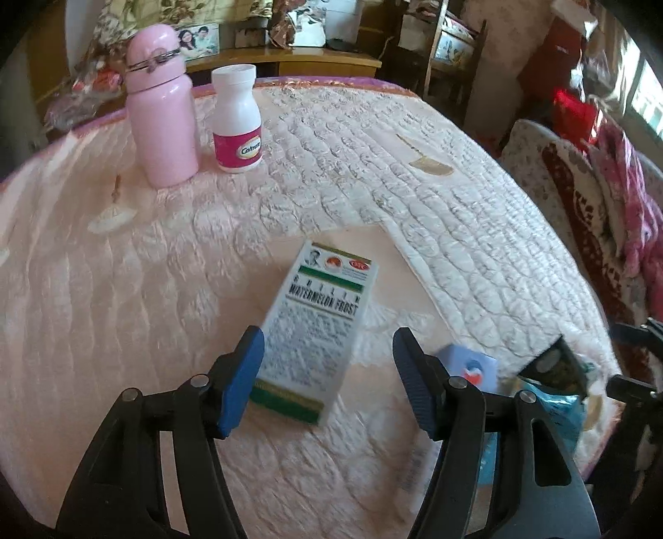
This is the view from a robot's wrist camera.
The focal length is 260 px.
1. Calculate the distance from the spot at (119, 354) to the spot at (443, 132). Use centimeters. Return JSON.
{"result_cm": 54.9}
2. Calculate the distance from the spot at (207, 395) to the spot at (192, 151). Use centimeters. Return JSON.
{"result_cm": 23.7}
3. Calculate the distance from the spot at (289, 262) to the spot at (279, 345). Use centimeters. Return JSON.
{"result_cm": 7.7}
